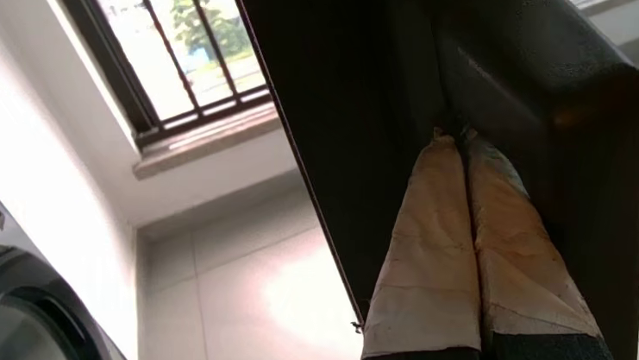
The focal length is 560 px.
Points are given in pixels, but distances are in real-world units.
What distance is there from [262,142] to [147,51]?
0.470 meters

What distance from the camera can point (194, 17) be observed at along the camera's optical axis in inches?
75.38

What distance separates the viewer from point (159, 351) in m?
1.543

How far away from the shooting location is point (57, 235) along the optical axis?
4.613 feet

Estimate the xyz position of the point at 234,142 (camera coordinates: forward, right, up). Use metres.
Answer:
(1.916, -0.271, 0.124)

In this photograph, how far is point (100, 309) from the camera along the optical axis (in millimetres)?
1450

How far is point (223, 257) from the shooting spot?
175.8 centimetres

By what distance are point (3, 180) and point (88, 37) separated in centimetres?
76.1

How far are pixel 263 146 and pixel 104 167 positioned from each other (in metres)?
0.493

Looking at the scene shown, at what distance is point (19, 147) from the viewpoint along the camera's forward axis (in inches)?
56.22

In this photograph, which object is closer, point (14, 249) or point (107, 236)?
point (14, 249)

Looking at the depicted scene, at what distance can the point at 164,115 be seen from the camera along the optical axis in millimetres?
2076

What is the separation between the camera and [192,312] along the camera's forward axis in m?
1.623

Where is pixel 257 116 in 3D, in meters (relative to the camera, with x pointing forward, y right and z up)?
(1.966, -0.202, 0.216)

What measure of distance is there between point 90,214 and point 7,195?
0.432 m

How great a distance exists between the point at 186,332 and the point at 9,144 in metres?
0.620

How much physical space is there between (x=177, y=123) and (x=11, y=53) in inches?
21.78

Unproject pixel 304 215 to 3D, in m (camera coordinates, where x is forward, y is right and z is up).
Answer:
(1.811, -0.040, -0.113)

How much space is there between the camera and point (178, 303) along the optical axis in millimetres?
1666
